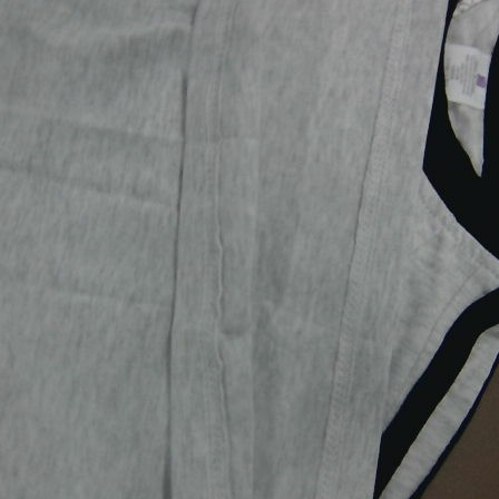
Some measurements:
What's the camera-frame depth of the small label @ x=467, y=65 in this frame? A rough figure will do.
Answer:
22 centimeters
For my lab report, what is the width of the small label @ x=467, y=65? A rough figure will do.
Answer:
2 centimeters
